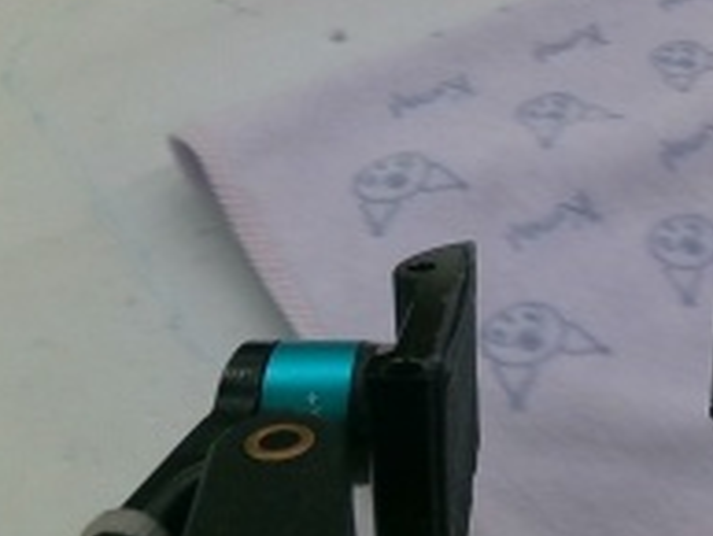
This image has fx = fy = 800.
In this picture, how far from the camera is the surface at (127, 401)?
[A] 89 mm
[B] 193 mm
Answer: B
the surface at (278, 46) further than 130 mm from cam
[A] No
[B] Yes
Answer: B
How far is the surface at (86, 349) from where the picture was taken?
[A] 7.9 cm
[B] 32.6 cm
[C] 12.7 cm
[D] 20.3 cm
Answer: D
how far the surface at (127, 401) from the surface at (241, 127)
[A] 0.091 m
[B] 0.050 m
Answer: A
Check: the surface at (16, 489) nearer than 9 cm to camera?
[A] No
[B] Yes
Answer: A
